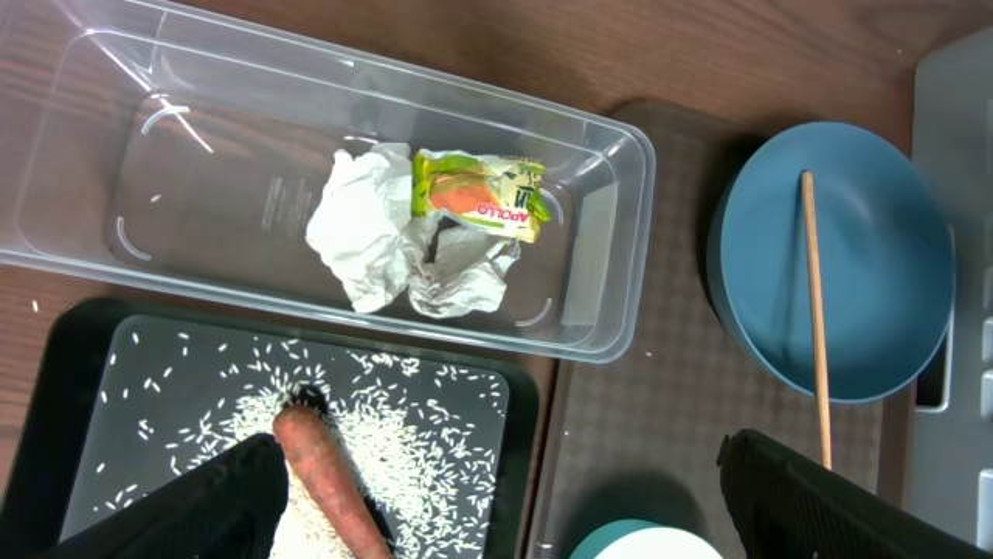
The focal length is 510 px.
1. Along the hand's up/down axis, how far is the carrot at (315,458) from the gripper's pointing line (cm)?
15.0 down
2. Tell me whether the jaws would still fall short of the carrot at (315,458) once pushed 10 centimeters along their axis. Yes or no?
yes
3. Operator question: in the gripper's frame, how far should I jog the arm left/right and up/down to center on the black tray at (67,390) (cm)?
24.6 left / 10.9 down
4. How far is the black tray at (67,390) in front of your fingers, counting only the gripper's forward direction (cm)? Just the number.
15.6
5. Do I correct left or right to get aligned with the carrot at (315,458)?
left
